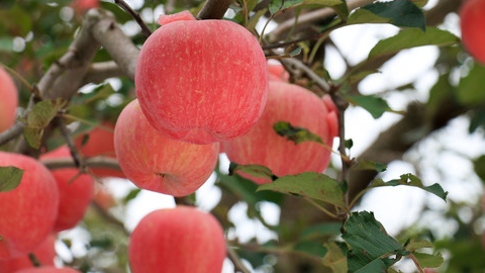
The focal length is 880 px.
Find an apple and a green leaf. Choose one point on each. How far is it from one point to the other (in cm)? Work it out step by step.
Apple: at (201, 79), depth ~ 54.1 cm
Green leaf: at (412, 40), depth ~ 69.3 cm
Offset across the image ~ 16.8 cm
Depth offset = 69.3 - 54.1 = 15.2 cm
Distance = sqrt(offset across the image**2 + depth offset**2) = sqrt(16.8**2 + 15.2**2) = 22.7 cm
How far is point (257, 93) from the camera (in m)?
0.555
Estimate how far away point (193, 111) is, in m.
0.543
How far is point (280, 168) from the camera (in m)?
0.718
